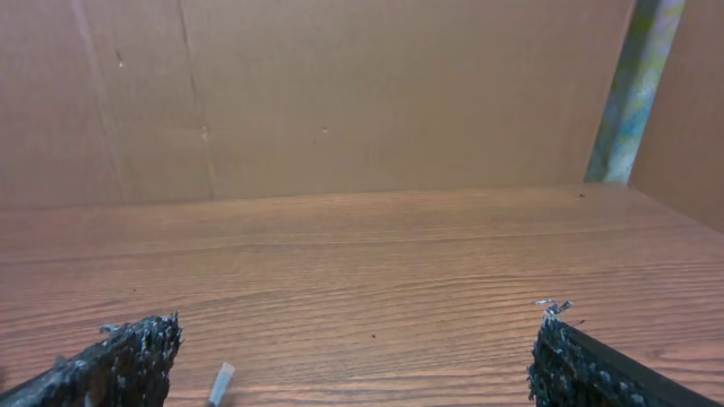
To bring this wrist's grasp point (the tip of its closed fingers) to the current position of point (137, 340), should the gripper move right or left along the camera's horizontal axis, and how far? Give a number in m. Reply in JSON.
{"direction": "left", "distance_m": 0.047}

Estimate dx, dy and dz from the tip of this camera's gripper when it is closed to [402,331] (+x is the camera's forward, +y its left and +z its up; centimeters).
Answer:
(24.7, -4.1, -8.7)

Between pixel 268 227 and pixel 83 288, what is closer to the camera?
pixel 83 288

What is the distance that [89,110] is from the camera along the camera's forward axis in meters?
0.551

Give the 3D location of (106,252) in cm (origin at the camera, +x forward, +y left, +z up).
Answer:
(47.4, 32.8, -6.6)

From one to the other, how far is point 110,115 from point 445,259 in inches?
21.15

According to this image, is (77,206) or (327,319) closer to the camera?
(327,319)

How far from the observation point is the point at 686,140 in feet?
1.809

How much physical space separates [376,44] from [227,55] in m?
0.220

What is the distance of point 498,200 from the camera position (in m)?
0.602

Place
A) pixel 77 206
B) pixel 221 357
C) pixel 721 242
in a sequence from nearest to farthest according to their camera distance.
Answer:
1. pixel 221 357
2. pixel 721 242
3. pixel 77 206

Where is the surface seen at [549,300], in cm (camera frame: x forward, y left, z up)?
(37.9, -19.8, -10.2)

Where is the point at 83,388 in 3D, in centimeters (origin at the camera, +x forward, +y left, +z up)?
(6.3, 4.8, -3.3)

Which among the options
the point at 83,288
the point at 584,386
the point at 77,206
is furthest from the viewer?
the point at 77,206

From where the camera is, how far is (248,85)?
557mm

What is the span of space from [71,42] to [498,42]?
622mm

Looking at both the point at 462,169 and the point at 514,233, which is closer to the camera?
the point at 514,233

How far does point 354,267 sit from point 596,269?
284 millimetres

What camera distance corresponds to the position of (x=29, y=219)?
1.860 ft

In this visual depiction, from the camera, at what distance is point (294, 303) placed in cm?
38.0

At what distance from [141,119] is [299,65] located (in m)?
0.258

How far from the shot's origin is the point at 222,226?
533mm

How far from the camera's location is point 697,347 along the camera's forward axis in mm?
320

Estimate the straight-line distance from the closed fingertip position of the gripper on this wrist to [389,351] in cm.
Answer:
24.7

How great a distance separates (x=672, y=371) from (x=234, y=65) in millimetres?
611

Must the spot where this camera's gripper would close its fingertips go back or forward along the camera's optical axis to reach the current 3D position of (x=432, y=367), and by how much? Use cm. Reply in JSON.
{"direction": "forward", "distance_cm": 20.9}

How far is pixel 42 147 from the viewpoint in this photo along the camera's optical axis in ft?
1.860
